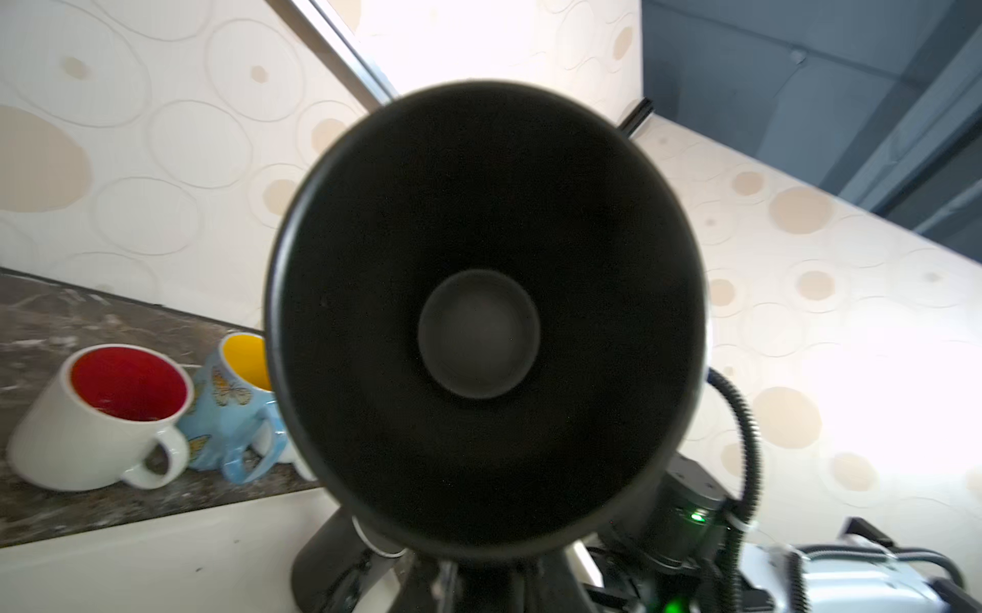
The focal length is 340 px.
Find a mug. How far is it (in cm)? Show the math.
Location: (233, 407)
Endpoints: (213, 352), (245, 482)
Size in the image = sqrt((245 - 213)**2 + (482 - 352)**2) = 134 px
Real size ~ 13.0 cm
Depth = focal length * real size / size in the image = 340 * 13.0 / 134 = 33.0 cm
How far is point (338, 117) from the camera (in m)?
0.509
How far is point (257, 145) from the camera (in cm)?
46.8
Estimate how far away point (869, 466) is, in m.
0.577
